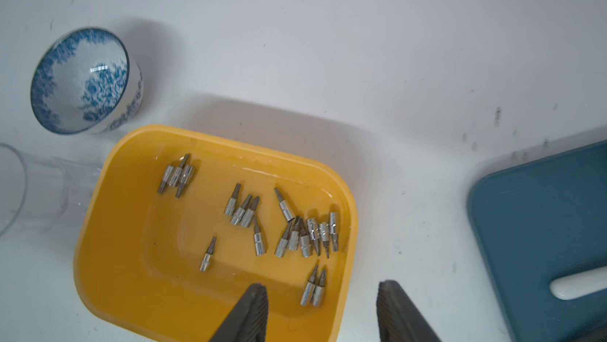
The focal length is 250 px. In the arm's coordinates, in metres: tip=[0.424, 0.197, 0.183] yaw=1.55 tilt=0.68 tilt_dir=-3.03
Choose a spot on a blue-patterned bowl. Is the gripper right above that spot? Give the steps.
Blue-patterned bowl: at (85, 81)
Going straight down, the gripper lands at: (319, 235)
Error right in the picture ≈ -0.291 m
Error up in the picture ≈ 0.165 m
Picture right, in the arm's axes = (cos(yaw), sin(yaw)) = (cos(1.55), sin(1.55)) = (0.021, 1.000)
Picture up, in the arm's axes = (-sin(yaw), cos(yaw)) = (-1.000, 0.021)
Move = error right × picture right + error up × picture up = -0.291 × (0.021, 1.000) + 0.165 × (-1.000, 0.021) = (-0.171, -0.288) m
New position = tip + move = (0.424, 0.197) + (-0.171, -0.288) = (0.253, -0.091) m
Distance to move = √((-0.171)² + (-0.288)²) = 0.335 m
Lined up (within 0.02 m)? 0.335 ≥ 0.02, so no
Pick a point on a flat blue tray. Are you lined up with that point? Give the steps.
Flat blue tray: at (546, 226)
Going straight down, the gripper lands at: (319, 235)
Error right in the picture ≈ 0.223 m
Error up in the picture ≈ 0.013 m
Picture right, in the arm's axes = (cos(yaw), sin(yaw)) = (cos(1.55), sin(1.55)) = (0.021, 1.000)
Picture up, in the arm's axes = (-sin(yaw), cos(yaw)) = (-1.000, 0.021)
Move = error right × picture right + error up × picture up = 0.223 × (0.021, 1.000) + 0.013 × (-1.000, 0.021) = (-0.008, 0.223) m
New position = tip + move = (0.424, 0.197) + (-0.008, 0.223) = (0.416, 0.420) m
Distance to move = √((-0.008)² + 0.223²) = 0.223 m
Lined up (within 0.02 m)? 0.223 ≥ 0.02, so no
